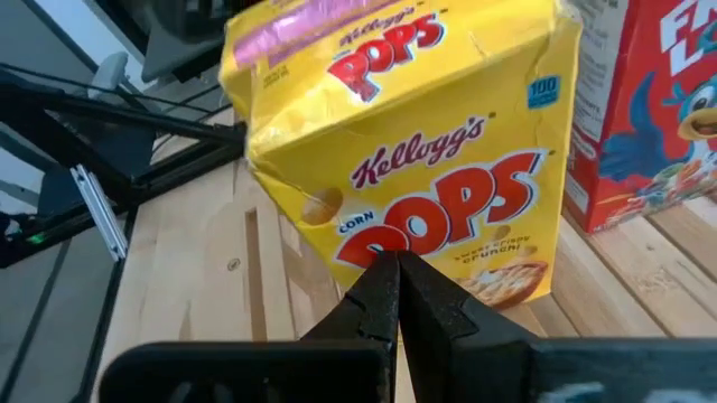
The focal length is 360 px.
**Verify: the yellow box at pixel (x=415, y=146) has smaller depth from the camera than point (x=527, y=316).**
yes

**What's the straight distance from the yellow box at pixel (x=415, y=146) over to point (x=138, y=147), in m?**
0.69

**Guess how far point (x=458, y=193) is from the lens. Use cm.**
9

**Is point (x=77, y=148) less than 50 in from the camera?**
yes

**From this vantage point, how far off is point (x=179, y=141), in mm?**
696

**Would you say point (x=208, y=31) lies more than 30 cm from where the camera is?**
no

